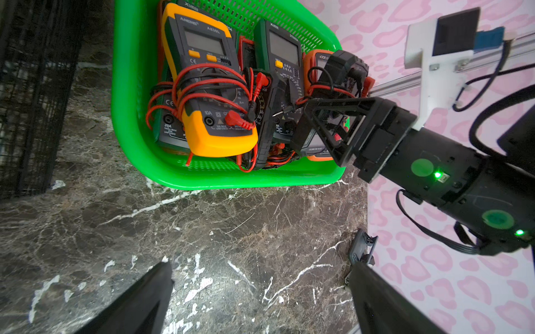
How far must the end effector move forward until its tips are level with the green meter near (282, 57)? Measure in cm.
26.3 centimetres ahead.
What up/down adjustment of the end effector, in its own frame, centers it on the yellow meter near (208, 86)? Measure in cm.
Shift 7.3 centimetres up.
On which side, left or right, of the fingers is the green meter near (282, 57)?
The green meter near (282, 57)? right.
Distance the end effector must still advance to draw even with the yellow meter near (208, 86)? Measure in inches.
That'd be 4.2 inches.
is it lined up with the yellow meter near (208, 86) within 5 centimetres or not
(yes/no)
No.
